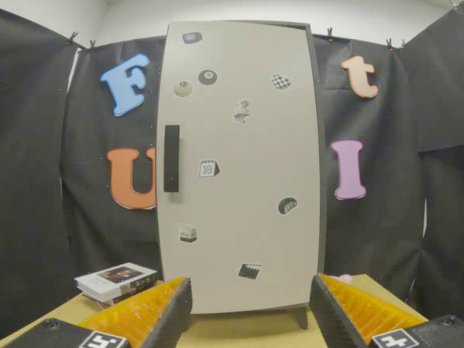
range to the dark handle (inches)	19
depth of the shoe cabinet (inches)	20
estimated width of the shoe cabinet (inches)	14
